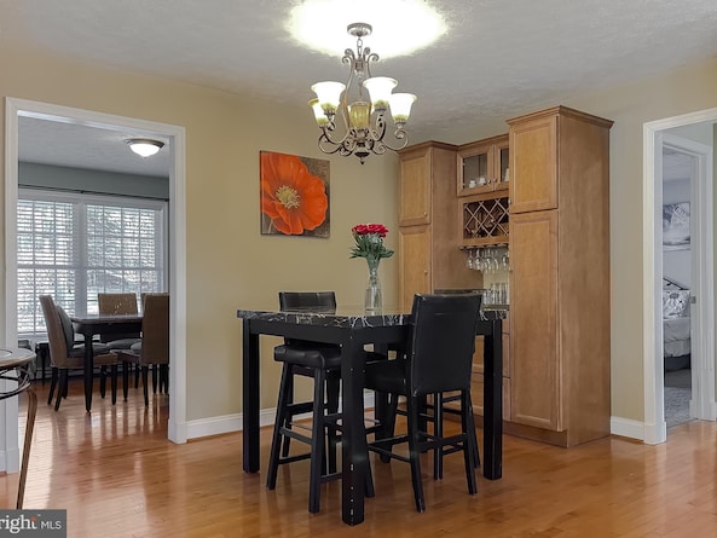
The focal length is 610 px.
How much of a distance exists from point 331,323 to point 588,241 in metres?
2.22

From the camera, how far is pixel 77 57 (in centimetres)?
371

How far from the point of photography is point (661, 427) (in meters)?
4.04

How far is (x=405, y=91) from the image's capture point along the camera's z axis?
14.4 feet

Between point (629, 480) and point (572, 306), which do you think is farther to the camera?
point (572, 306)

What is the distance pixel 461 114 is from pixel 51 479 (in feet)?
12.6

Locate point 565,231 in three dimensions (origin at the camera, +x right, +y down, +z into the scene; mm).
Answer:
(1348, -244, 3975)

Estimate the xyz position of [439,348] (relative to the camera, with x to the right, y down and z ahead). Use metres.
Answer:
(0.38, 0.37, 2.86)

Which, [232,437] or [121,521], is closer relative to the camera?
[121,521]

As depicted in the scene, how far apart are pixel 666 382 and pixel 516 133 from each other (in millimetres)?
3670

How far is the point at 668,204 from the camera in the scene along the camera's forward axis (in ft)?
27.4

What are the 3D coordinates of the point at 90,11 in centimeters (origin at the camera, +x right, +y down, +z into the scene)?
(-134, -128, 307)

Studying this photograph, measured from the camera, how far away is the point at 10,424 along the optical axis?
3.48 meters

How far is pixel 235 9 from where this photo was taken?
3.04 metres

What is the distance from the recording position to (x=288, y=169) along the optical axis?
4738 millimetres

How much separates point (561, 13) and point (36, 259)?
606 centimetres

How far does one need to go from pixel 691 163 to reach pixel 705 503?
286 centimetres

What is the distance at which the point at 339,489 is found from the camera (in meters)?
3.14

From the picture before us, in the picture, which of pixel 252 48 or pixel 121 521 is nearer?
pixel 121 521

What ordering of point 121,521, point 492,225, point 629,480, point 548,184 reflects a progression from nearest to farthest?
point 121,521 → point 629,480 → point 548,184 → point 492,225

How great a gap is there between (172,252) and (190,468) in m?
1.46

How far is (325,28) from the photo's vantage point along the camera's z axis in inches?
129

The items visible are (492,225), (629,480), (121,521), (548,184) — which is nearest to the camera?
(121,521)
